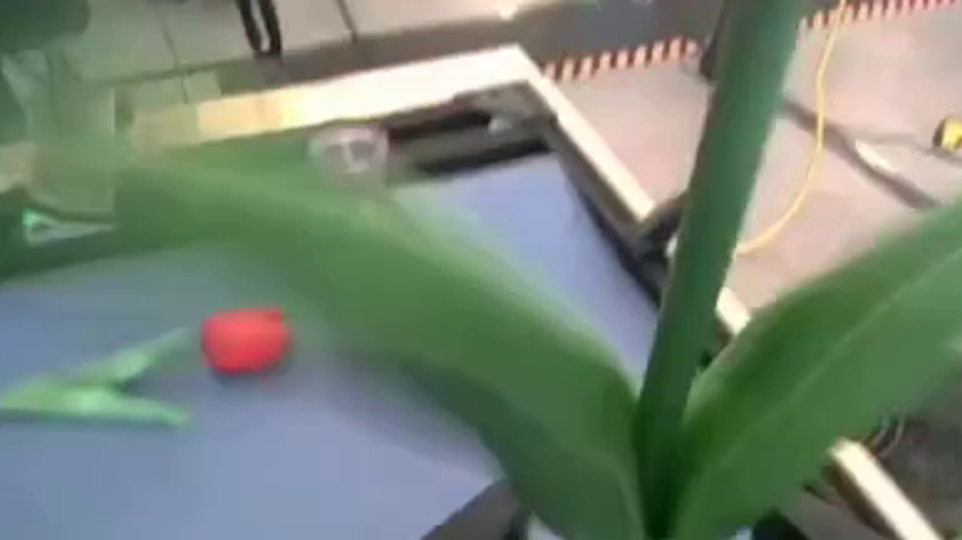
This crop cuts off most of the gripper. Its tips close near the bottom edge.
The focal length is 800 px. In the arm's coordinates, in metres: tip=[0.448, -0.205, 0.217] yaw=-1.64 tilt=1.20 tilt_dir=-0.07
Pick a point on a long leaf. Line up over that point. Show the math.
Long leaf: pixel (846, 350)
Going straight down, the gripper lands at: (647, 516)
Gap right in the picture ≈ 0.021 m
Gap up in the picture ≈ 0.002 m
Picture right, in the arm's axes = (cos(yaw), sin(yaw)) = (cos(-1.64), sin(-1.64)) = (-0.069, -0.998)
Picture up, in the arm's axes = (-sin(yaw), cos(yaw)) = (0.998, -0.069)
Move = gap right × picture right + gap up × picture up = 0.021 × (-0.069, -0.998) + 0.002 × (0.998, -0.069) = (0.001, -0.021) m
Target = tip + move = (0.448, -0.205) + (0.001, -0.021) = (0.449, -0.226) m
Distance to move = √(0.001² + (-0.021)²) = 0.021 m
Lined up before moving (within 0.02 m)? 0.021 ≥ 0.02, so no
